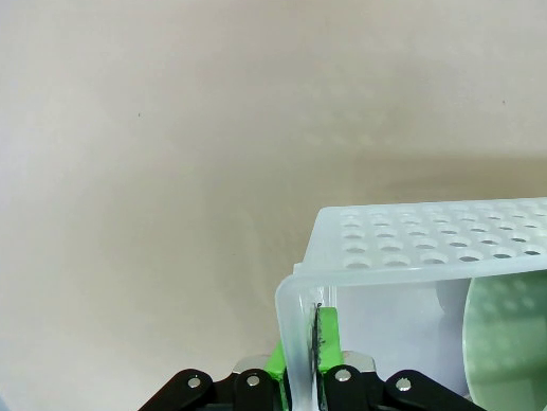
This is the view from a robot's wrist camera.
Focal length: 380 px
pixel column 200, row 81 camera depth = 7 in
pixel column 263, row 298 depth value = 8 in
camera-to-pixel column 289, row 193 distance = 7 in
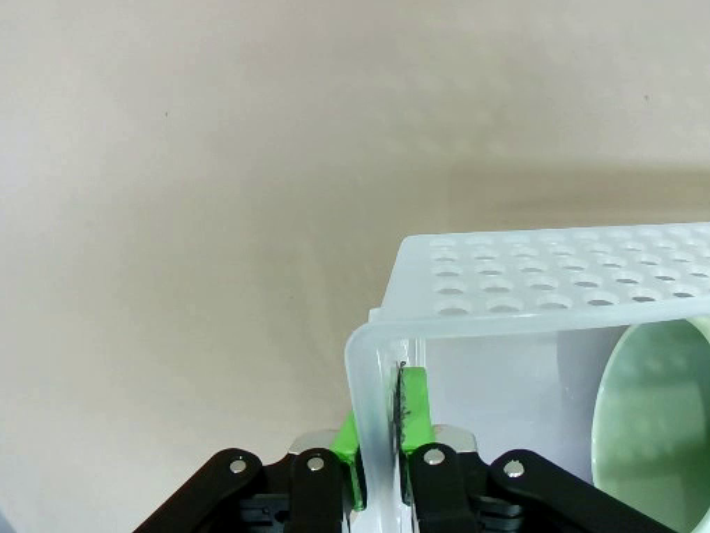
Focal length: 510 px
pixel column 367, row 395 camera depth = 4 in
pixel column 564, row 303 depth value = 4 in
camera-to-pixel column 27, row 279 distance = 9 in
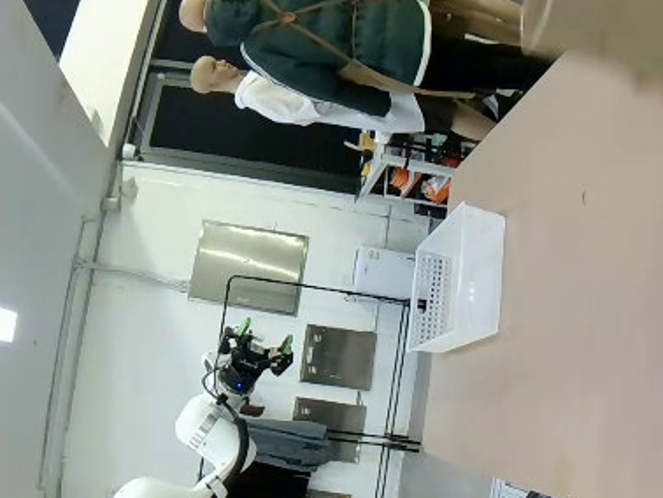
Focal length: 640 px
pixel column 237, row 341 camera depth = 49 in
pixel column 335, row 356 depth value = 163 in
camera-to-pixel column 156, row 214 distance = 167 in
